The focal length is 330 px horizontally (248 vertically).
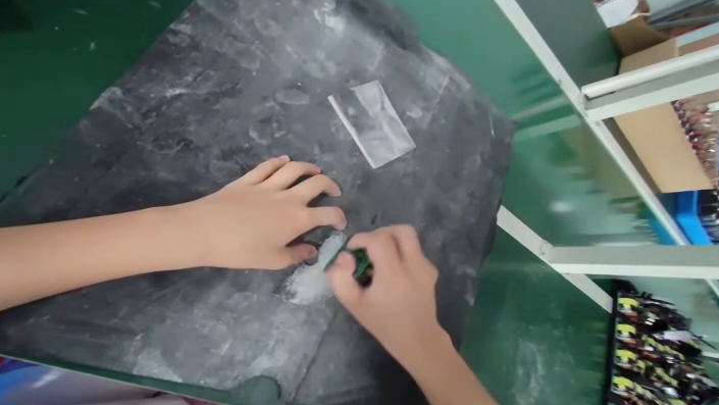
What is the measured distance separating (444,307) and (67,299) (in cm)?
35.1

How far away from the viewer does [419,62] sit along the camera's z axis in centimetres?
44.6

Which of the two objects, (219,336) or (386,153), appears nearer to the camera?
(219,336)

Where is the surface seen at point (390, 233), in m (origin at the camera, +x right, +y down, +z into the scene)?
(0.021, 0.030, 0.247)

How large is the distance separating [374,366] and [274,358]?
0.106 meters

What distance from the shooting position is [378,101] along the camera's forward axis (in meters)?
0.363

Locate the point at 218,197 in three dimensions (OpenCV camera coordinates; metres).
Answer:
(-0.087, -0.005, 0.196)

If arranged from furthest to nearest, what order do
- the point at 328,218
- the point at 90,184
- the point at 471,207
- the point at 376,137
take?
the point at 471,207 → the point at 376,137 → the point at 328,218 → the point at 90,184

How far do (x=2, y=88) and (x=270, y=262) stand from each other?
20.8 centimetres

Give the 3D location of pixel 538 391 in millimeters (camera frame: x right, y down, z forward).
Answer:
(245, 351, 490)

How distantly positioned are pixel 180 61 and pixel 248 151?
9.5 cm

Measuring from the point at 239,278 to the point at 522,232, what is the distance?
0.446 m

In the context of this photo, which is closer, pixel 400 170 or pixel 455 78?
pixel 400 170

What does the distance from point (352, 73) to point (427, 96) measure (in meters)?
0.120

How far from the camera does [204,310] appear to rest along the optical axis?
203 millimetres

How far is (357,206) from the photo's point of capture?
1.062 ft

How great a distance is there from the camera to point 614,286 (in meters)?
0.757

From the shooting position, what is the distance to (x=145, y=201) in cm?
19.6

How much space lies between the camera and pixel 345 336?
276 millimetres

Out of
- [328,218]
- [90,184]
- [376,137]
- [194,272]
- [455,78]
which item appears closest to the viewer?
[90,184]

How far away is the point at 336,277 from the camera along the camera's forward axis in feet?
0.783

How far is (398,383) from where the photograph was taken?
0.303 meters
